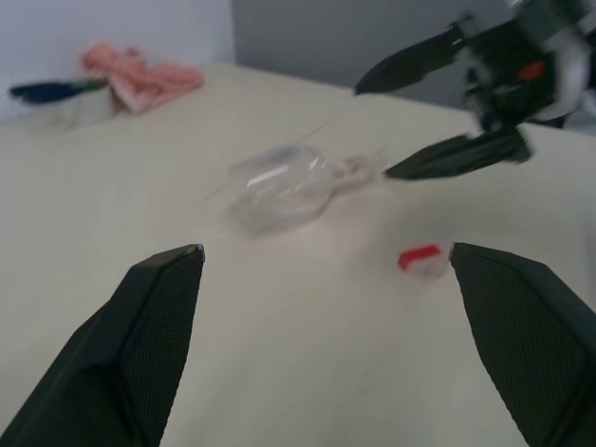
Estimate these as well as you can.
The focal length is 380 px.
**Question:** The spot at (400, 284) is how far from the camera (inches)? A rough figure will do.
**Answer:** 11

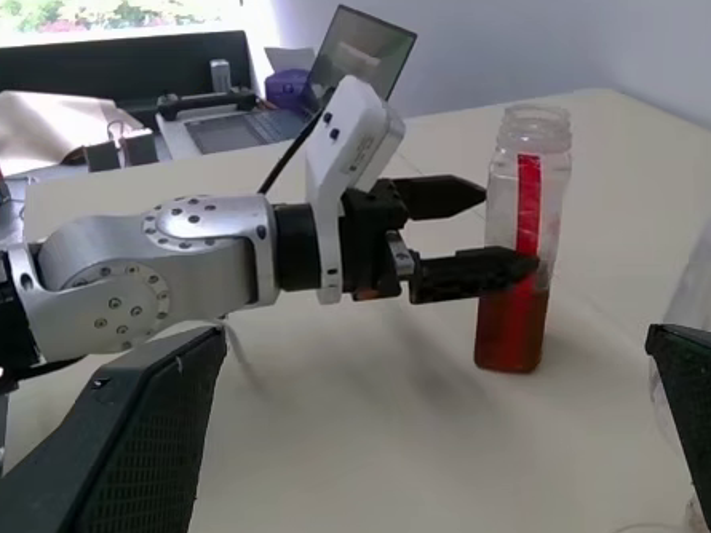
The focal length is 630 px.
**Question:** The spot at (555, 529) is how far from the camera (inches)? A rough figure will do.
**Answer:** 11

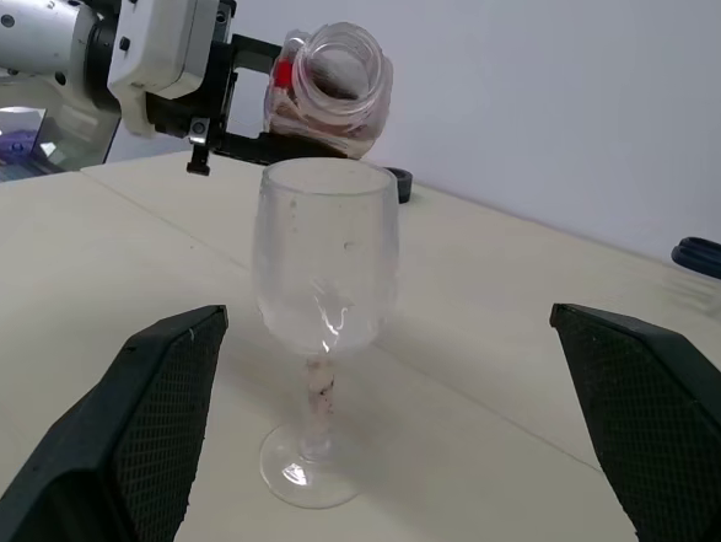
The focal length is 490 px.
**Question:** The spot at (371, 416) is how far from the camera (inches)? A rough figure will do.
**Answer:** 12

